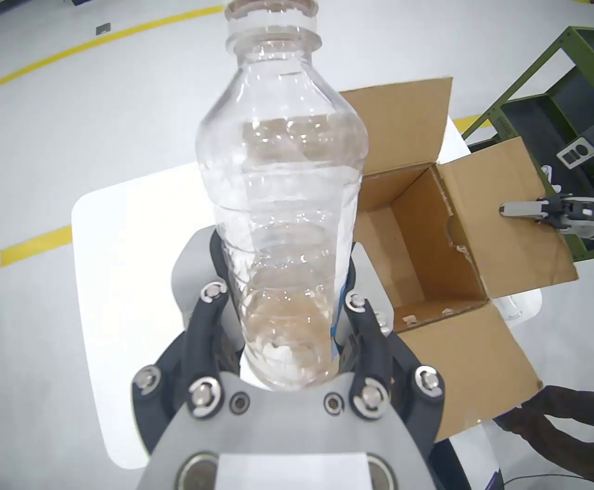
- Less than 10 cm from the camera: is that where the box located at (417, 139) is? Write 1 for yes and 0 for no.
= 0
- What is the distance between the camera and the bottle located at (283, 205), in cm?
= 7.3
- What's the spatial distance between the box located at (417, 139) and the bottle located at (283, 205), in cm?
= 34.1
